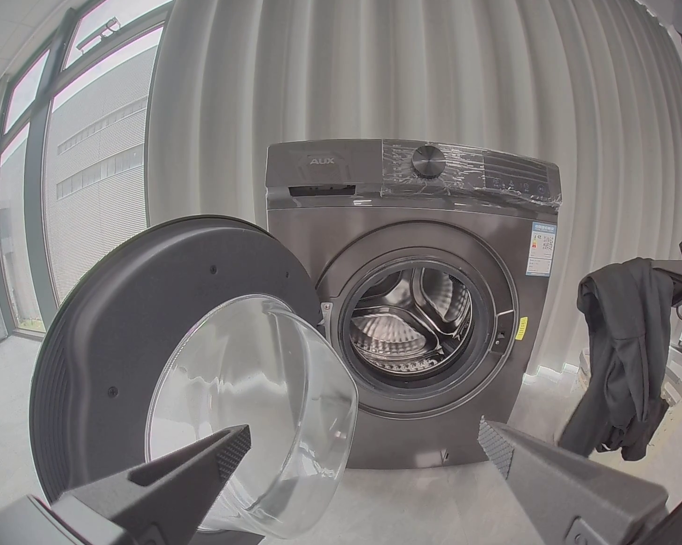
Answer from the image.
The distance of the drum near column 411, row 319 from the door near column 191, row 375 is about 697 millimetres.
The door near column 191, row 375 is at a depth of 178 millimetres.
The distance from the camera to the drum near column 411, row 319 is 770 millimetres.
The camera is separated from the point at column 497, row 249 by 419 millimetres.
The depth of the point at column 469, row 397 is 488 millimetres.
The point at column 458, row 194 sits 401 millimetres from the camera.
